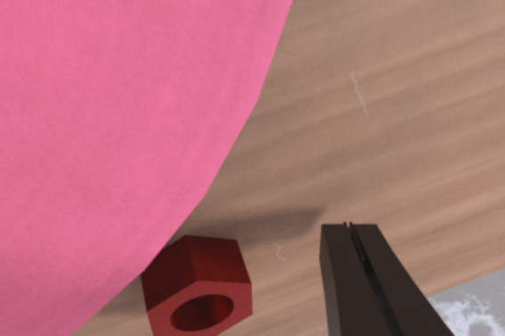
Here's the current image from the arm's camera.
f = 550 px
approach-axis distance from the gripper tips to pixel (x=432, y=281) - 1.4 in
approach-axis distance from the gripper tips to pixel (x=475, y=164) - 0.6 in
approach-axis distance from the gripper tips to pixel (x=458, y=235) - 1.1 in
distance, fingertips to the nut - 1.6 in
